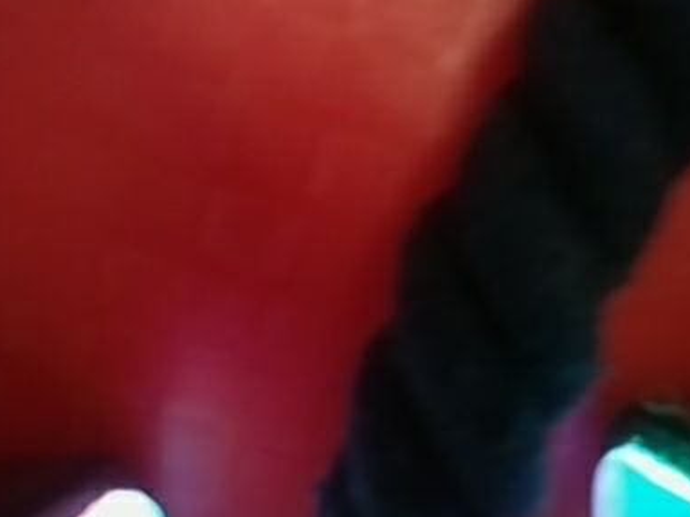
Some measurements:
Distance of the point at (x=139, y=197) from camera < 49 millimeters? no
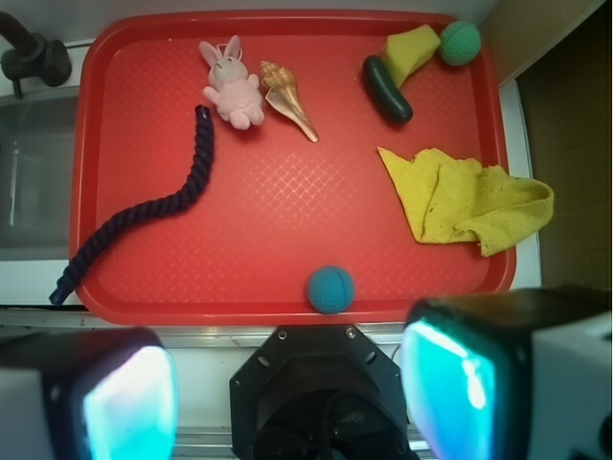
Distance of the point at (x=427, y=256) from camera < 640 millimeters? yes
